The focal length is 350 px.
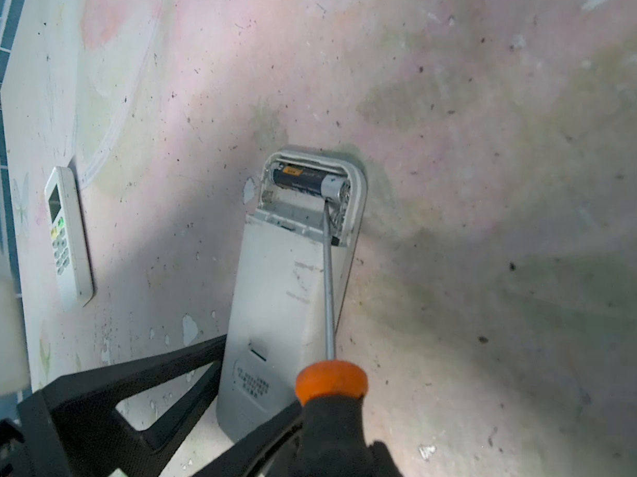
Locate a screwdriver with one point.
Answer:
(332, 379)

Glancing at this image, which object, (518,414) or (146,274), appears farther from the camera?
(146,274)

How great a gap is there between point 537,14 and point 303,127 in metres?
0.092

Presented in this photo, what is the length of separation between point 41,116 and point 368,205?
0.501 meters

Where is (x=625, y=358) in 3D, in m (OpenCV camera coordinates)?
(0.080, 0.029, 0.087)

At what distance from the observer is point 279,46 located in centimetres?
17.4

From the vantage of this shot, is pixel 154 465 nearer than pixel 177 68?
Yes

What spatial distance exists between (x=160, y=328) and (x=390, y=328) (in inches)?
7.51

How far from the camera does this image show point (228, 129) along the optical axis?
0.657 ft

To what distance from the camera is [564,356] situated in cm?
9.5

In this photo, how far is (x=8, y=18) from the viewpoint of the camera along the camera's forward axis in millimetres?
563

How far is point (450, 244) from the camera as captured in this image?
11.8 centimetres

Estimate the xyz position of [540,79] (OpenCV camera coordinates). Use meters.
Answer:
(0.064, -0.043, 0.102)

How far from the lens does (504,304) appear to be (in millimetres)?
106

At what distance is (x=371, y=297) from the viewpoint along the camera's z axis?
0.451ft

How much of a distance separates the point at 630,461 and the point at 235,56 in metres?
0.221

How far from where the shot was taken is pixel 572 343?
9.4 centimetres

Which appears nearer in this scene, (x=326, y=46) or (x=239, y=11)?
(x=326, y=46)
